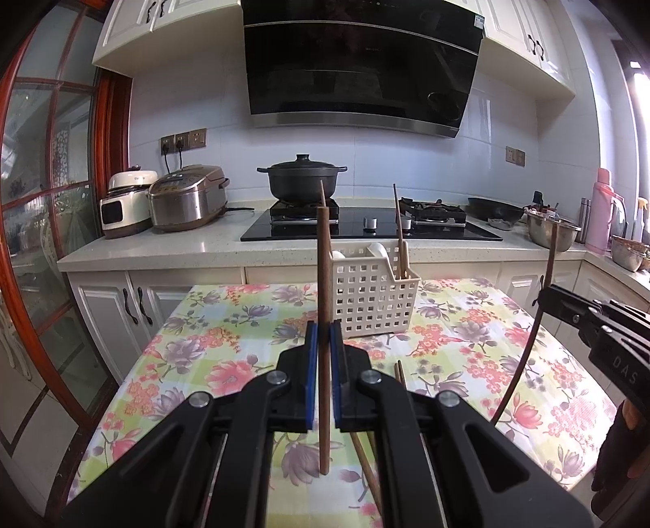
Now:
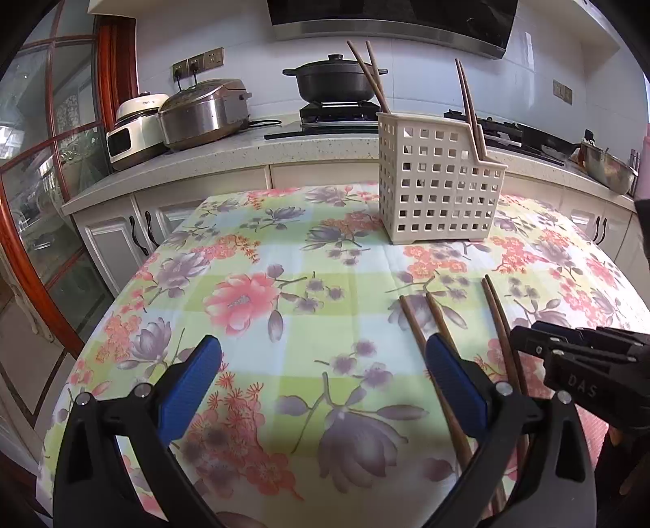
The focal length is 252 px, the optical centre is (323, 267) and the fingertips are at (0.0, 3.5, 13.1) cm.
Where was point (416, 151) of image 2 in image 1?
[346, 281]
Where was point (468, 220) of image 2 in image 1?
[390, 320]
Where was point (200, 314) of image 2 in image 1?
[203, 386]
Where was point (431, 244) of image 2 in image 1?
[362, 338]
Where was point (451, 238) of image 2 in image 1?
[378, 333]
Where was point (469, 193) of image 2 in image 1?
[388, 303]
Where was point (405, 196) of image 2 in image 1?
[340, 310]
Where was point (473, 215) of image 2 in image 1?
[394, 316]
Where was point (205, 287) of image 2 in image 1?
[204, 368]
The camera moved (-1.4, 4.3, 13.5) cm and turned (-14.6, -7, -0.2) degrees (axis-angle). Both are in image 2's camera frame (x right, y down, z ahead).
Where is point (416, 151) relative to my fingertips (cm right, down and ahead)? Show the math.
In image 1: (346, 281)
Lens distortion: too large to triangulate
Estimated depth ~ 21.7 cm
Right of the camera ~ 9.1 cm
Down from the camera ~ -11.4 cm
Offset = (right, down, depth) - fingertips = (9.1, -11.4, 21.7) - (0.0, 3.5, 13.1) = (9.1, -14.9, 8.6) cm
Is that point where the fingertips would close? no
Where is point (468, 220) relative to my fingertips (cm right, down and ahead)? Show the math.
In image 1: (390, 320)
Lens distortion: too large to triangulate
Estimated depth ~ 26.4 cm
Right of the camera ~ 17.4 cm
Down from the camera ~ -5.6 cm
Offset = (right, down, depth) - fingertips = (17.4, -5.6, 26.4) - (0.0, 3.5, 13.1) = (17.4, -9.1, 13.3) cm
Is that point where the fingertips would close? no
